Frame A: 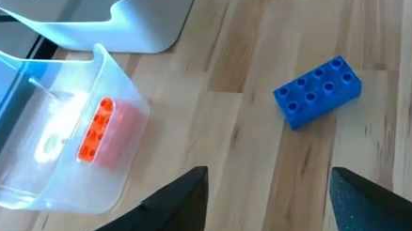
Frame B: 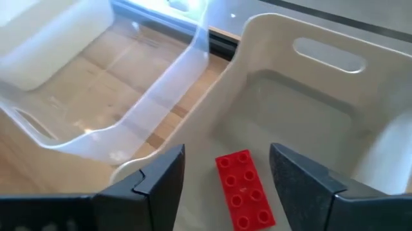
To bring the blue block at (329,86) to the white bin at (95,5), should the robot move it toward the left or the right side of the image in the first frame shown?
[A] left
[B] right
A
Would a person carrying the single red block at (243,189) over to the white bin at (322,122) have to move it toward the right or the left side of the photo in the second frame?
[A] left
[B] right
B
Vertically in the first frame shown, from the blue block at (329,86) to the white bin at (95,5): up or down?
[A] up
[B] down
A
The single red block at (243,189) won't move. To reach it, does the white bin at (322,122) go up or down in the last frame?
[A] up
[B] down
B
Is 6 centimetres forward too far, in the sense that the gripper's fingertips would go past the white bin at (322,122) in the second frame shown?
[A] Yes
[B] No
B
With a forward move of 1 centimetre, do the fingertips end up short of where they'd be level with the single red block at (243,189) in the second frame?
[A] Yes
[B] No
A
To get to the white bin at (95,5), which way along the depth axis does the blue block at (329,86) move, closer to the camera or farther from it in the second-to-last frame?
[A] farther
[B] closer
A
